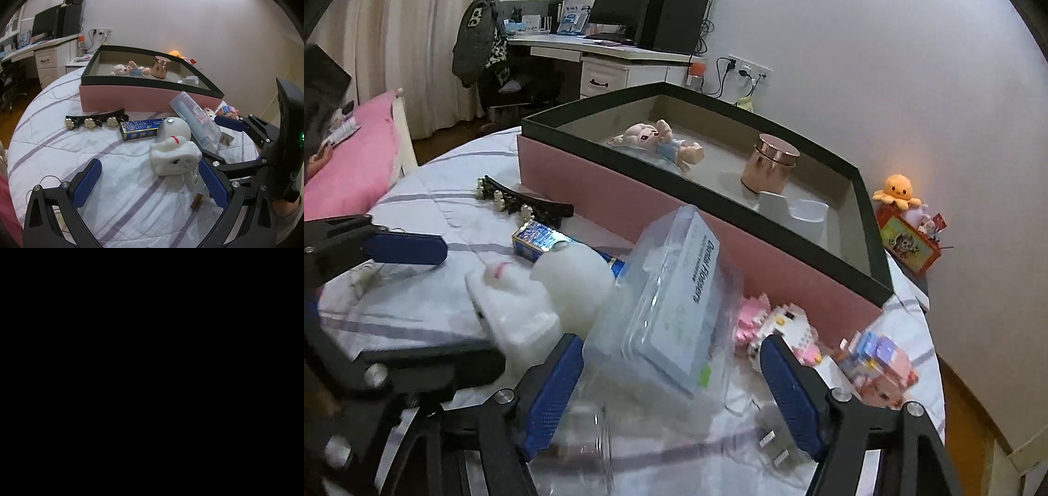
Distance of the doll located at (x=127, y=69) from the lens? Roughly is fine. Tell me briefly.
The depth is 0.21 meters.
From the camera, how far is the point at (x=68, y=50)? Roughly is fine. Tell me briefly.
Roughly 0.79 meters from the viewpoint.
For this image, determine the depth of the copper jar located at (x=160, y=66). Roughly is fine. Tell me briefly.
Somewhere near 0.28 meters.
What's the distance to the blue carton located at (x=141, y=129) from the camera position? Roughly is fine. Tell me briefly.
Somewhere near 0.15 meters.
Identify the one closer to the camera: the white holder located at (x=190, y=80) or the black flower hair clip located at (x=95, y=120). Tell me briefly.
That would be the black flower hair clip.
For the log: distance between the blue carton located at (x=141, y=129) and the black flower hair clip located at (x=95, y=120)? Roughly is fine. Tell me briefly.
I get 0.06 meters.
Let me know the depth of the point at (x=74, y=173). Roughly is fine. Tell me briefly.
I'd say 0.10 meters.
